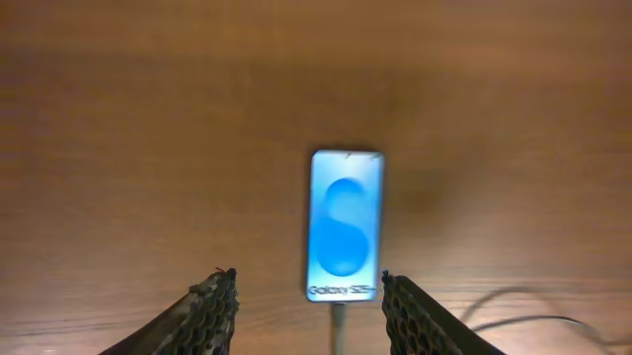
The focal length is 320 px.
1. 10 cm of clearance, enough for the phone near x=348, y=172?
Yes
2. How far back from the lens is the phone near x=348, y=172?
325 mm
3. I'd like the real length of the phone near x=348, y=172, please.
156 mm
